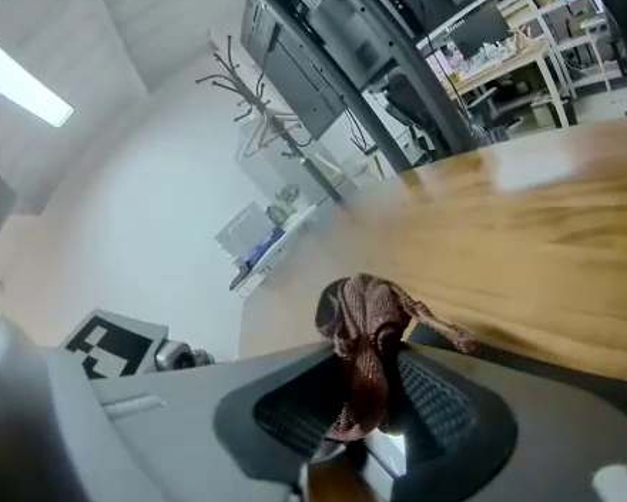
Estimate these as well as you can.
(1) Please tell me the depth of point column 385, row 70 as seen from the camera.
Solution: 450 mm
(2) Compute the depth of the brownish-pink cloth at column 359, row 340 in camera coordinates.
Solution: 96 mm
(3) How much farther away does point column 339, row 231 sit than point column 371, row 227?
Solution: 133 mm
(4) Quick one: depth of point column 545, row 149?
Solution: 160 mm
